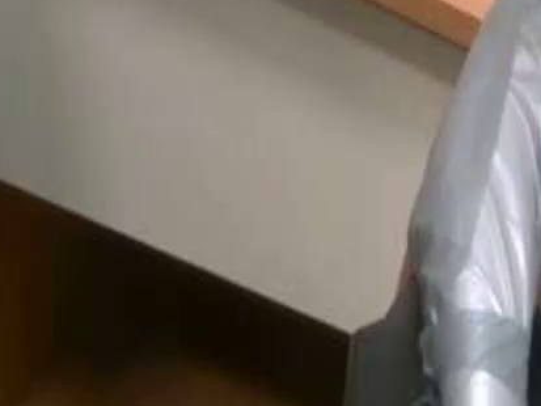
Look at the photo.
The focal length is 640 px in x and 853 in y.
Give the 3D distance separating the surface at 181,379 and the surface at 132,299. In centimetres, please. about 10.2 cm
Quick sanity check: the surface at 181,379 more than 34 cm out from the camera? yes
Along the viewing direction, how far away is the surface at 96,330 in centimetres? about 68.3 cm
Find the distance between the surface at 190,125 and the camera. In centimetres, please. about 38.4 cm
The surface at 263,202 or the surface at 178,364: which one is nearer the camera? the surface at 263,202
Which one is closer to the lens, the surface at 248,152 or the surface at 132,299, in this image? the surface at 248,152
